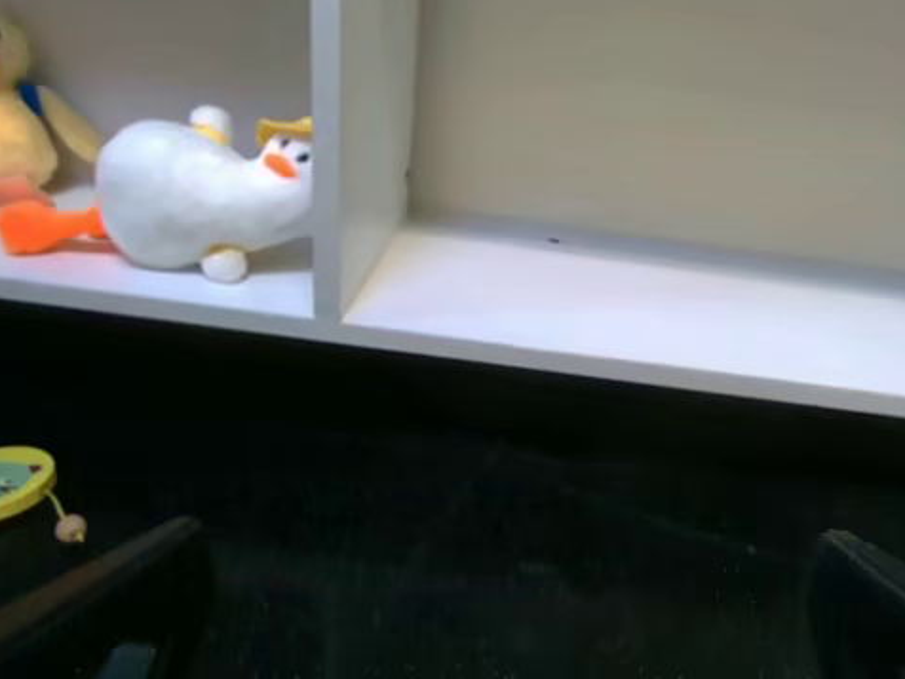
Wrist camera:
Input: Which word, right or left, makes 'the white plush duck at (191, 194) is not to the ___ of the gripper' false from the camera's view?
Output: Left.
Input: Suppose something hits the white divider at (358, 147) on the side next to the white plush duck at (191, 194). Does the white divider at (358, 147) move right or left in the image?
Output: Right.
